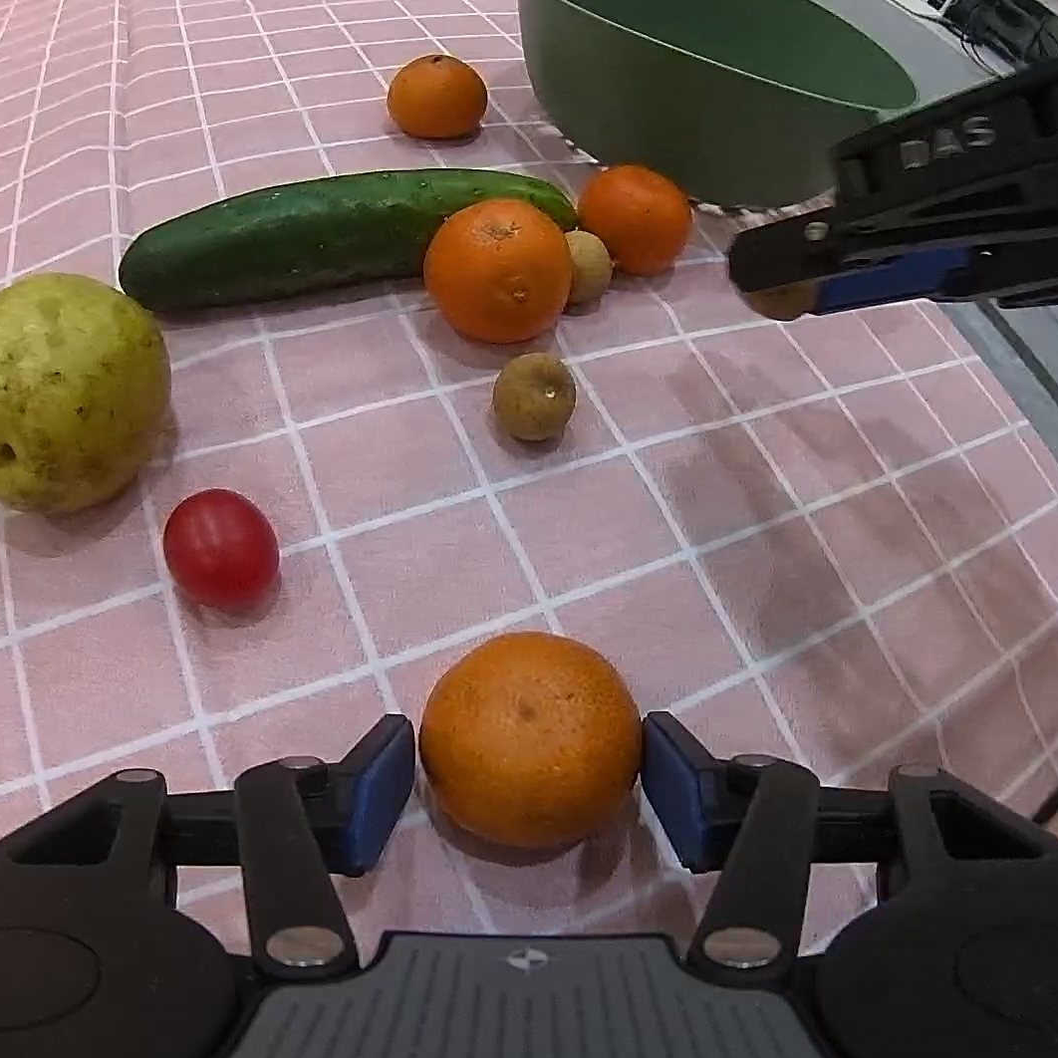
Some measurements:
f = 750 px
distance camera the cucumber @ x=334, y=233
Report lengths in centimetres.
21.7 centimetres, roughly.
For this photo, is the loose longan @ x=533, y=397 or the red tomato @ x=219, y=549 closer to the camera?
The red tomato is closer.
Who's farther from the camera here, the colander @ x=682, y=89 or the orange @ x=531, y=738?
The colander lies farther out.
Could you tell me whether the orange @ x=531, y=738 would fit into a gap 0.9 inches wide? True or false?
False.
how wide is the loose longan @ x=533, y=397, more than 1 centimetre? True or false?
True.
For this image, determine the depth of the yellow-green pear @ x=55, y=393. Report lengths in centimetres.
Depth: 14.4 centimetres.
